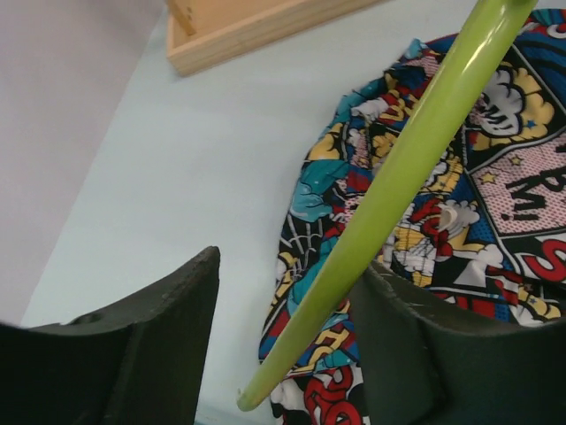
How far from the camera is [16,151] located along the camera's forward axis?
1.700 ft

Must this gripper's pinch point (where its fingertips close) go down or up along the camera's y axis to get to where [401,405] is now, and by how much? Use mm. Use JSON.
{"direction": "down", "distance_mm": 27}

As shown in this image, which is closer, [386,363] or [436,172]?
[386,363]

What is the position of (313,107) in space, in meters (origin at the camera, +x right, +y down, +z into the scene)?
(0.040, -0.158, 0.507)

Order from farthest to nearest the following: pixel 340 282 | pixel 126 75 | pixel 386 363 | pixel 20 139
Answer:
1. pixel 126 75
2. pixel 20 139
3. pixel 340 282
4. pixel 386 363

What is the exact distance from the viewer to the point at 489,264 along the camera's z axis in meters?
0.321

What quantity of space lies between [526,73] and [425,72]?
0.370 ft

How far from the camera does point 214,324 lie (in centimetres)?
44.5

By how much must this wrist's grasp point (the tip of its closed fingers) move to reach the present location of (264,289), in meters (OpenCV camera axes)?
(-0.025, 0.076, 0.290)

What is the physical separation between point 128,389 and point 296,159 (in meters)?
0.439

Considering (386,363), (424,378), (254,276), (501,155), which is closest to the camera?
(424,378)

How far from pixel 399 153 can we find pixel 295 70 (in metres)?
0.482

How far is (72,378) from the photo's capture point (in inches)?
2.05

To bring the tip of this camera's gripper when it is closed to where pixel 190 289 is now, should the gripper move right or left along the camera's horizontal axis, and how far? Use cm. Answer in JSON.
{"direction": "left", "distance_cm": 2.6}

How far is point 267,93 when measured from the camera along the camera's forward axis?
0.545 meters

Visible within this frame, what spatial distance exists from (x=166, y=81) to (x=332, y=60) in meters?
0.314

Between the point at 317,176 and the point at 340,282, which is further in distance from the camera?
the point at 317,176

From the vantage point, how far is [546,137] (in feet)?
1.217

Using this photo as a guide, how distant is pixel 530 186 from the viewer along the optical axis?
13.80 inches

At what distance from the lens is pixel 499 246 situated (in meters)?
0.331

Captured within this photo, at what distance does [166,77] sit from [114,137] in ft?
0.484

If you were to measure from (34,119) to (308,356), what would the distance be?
0.539 m

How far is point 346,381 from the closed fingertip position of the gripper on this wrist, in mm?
248

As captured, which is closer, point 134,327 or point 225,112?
point 134,327

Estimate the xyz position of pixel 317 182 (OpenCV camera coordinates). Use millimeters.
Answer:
(37, -38, 407)

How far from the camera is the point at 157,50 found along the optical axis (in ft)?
2.222

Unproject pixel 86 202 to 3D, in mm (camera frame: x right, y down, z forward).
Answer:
(-350, -22, 600)
